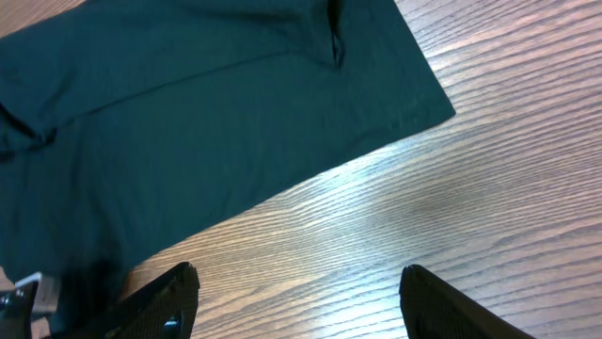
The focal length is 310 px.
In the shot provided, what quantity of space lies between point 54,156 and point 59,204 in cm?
6.3

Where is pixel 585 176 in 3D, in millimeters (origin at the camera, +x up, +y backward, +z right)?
(-6, -234, 222)

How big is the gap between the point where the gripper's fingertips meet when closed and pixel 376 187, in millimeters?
201

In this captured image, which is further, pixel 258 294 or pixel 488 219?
pixel 258 294

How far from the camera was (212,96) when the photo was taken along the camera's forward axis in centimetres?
32.2

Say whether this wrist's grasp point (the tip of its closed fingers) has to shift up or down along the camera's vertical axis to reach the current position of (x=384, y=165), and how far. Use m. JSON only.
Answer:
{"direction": "up", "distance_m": 0.038}

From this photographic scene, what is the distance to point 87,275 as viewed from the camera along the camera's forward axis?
0.392 metres

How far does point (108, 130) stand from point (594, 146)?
0.474 m

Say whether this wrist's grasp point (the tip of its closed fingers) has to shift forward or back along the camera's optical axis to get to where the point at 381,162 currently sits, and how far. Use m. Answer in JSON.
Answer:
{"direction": "forward", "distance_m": 0.183}

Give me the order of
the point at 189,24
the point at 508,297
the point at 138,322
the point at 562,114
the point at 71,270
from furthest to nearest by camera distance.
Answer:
the point at 71,270 > the point at 189,24 > the point at 508,297 > the point at 562,114 > the point at 138,322

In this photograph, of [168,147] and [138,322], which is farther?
[168,147]

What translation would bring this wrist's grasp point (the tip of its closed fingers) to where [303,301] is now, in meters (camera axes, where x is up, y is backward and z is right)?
(-0.102, -0.218, 0.005)

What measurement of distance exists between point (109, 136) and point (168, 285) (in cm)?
35.7

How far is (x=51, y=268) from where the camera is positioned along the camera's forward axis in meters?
0.411

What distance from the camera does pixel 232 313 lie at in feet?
1.114

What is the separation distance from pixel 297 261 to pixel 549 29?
0.952ft

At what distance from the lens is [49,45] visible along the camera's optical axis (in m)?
0.360

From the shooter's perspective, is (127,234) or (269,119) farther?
(127,234)

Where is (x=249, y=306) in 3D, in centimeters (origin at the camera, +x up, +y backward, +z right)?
(-15.1, -33.2, -5.3)

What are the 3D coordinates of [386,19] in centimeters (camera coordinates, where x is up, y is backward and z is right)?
(13.0, -26.5, 7.7)

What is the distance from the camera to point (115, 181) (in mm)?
369

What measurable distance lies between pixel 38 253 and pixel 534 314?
0.580m

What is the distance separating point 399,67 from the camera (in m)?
0.266

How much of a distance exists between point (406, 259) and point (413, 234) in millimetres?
25

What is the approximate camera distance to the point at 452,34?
25.2 centimetres

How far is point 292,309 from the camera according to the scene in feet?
1.041

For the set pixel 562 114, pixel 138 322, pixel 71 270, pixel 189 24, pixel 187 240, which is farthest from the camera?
pixel 71 270
